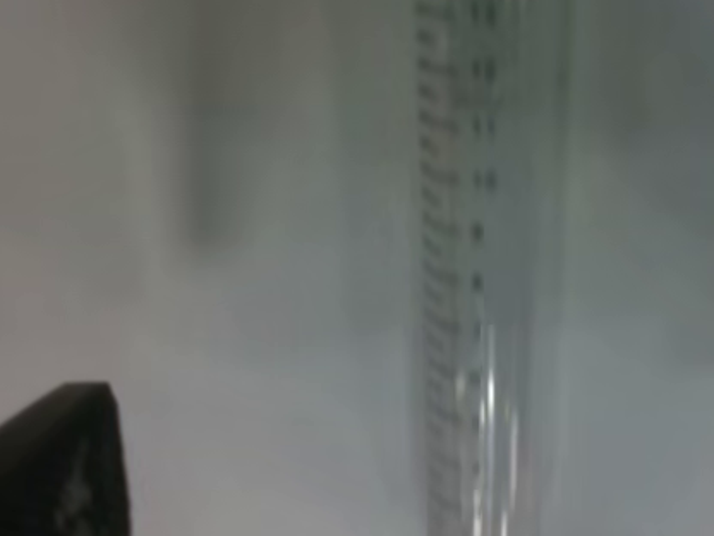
<question>Work out how far the gripper fingertips are from the test tube at 484,207. (in inches)</question>
<answer>1.3 inches</answer>
